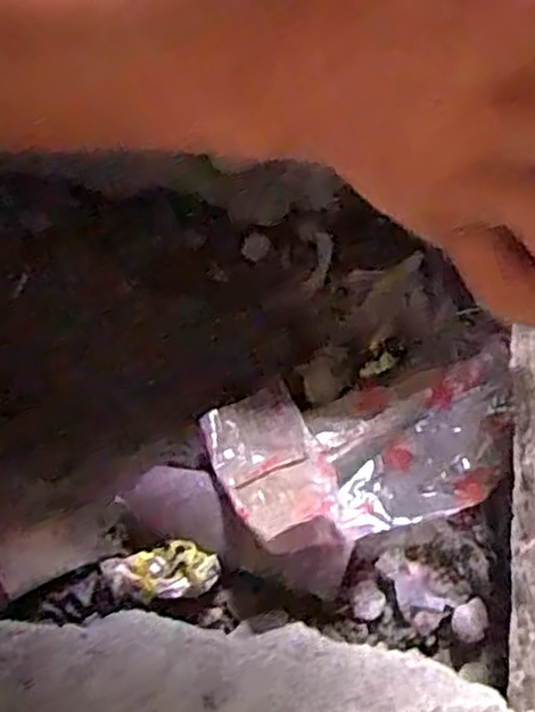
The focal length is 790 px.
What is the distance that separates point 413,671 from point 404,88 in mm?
319

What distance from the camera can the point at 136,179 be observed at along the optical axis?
0.659 m

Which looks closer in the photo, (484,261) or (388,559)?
(484,261)

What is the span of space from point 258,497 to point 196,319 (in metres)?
0.171

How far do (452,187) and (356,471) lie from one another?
0.374 meters

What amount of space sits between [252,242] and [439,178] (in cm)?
41.9

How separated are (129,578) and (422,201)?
1.244ft

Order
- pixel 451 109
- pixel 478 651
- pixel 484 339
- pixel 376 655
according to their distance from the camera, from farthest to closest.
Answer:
pixel 484 339, pixel 478 651, pixel 376 655, pixel 451 109

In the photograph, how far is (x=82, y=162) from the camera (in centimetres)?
65.4

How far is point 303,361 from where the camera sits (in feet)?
2.083

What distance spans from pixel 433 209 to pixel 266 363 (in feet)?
1.278

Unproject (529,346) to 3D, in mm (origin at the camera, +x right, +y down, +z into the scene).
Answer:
(151, -5, 453)

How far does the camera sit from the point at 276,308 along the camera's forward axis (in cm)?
64.8

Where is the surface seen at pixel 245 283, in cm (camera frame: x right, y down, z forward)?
(-1.8, -5.8, 65.3)

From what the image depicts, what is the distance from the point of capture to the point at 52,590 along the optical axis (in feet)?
1.817

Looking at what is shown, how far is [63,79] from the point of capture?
0.264 meters

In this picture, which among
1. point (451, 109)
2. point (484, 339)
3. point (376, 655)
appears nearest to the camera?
point (451, 109)

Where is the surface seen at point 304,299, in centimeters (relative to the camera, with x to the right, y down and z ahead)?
(3.0, -4.5, 64.9)

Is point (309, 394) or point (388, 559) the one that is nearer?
point (388, 559)

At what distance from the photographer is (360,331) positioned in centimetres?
63.7

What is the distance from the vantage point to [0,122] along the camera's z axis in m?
0.264

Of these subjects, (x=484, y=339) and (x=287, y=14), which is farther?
(x=484, y=339)

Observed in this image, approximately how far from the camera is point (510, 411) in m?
0.582
